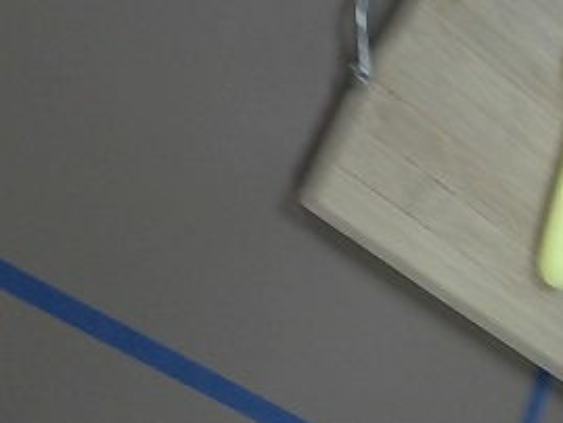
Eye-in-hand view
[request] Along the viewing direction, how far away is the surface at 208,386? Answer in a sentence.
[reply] The camera sees the surface at 208,386 at a depth of 39.1 cm.
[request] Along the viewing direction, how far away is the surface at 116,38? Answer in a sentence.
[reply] The camera sees the surface at 116,38 at a depth of 42.0 cm.
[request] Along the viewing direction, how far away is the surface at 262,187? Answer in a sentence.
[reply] The camera sees the surface at 262,187 at a depth of 41.7 cm.
